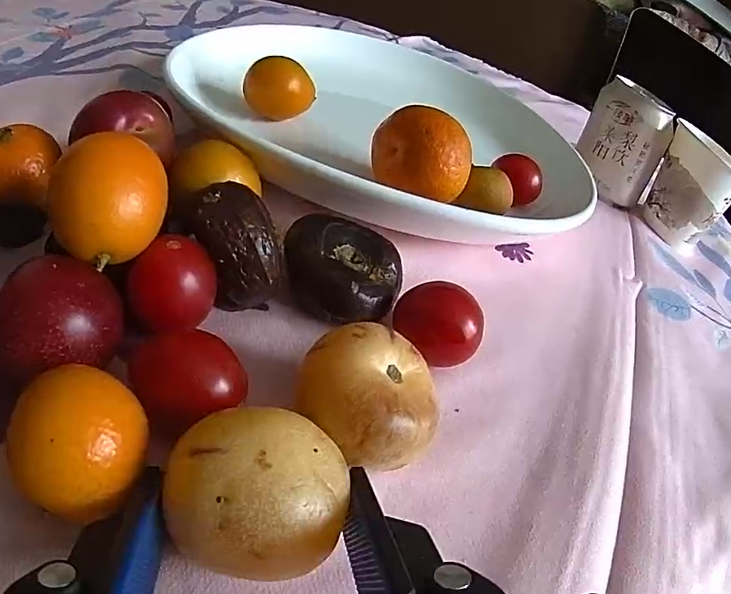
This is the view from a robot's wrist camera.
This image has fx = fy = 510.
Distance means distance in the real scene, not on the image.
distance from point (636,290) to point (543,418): 14.1 cm
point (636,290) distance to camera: 26.8 cm
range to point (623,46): 84.2 cm
